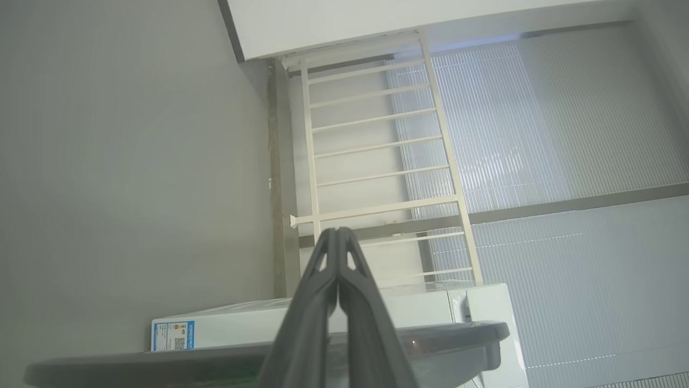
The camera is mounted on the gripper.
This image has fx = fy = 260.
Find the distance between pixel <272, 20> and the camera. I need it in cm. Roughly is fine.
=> 119
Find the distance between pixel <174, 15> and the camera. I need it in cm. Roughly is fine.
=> 86
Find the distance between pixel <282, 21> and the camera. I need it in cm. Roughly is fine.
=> 120
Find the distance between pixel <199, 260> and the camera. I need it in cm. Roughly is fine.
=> 77
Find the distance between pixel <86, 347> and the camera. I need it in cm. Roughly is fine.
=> 44
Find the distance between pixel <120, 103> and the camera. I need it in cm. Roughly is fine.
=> 60
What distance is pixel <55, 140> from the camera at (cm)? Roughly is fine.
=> 46
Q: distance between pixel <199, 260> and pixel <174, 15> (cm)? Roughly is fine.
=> 81
